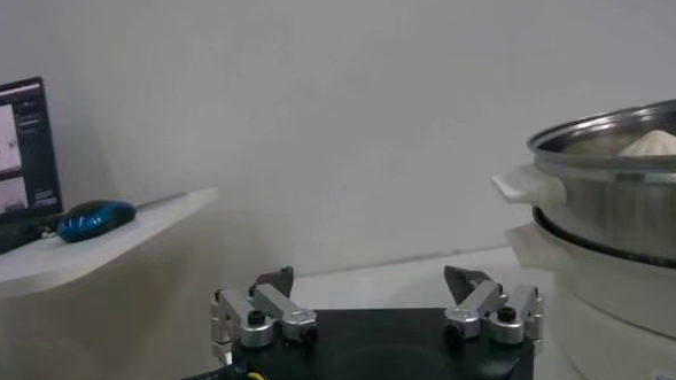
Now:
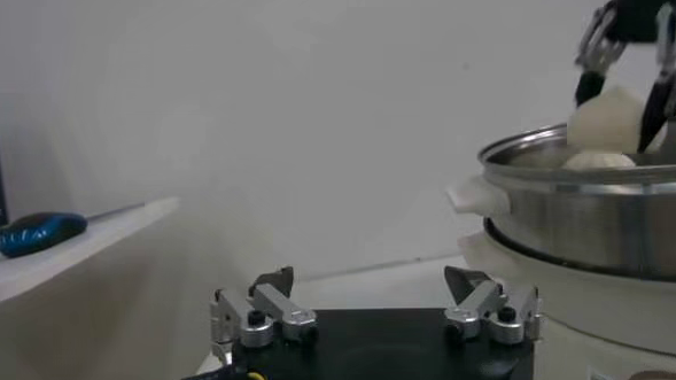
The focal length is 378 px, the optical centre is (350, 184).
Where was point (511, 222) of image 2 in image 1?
[566, 212]
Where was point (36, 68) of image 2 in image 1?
[85, 63]
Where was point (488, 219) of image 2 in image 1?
[538, 210]
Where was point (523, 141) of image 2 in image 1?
[578, 128]
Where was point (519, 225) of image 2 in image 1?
[575, 216]
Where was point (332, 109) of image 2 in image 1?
[369, 98]
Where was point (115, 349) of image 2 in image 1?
[159, 332]
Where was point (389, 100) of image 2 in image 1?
[428, 88]
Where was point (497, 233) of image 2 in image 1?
[549, 224]
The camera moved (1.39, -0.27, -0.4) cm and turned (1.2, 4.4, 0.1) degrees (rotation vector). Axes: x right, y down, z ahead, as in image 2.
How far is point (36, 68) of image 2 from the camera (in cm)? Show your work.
Match in image 1: (85, 63)
Lens distortion: small
Without the rotation = (85, 63) rotated by (-1.2, -4.4, -0.1) degrees = (41, 65)
Parallax in x = 41 - 36 = 5 px, too small to triangulate
Depth by eye ≈ 66.4 cm
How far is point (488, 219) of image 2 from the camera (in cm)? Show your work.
Match in image 1: (538, 210)
Lens distortion: small
Without the rotation = (538, 210) rotated by (-1.2, -4.4, -0.1) degrees = (503, 217)
Parallax in x = 503 - 488 = 15 px
Pixels from centre = 503 - 350 = 153 px
Depth = (focal length * move right - pixels from centre * move ahead) / parallax = (378 * 1.39 - 153 * (-0.4)) / 15 = (525.42 - (-61.2)) / 15 = 586.62 / 15 = 39.1 cm
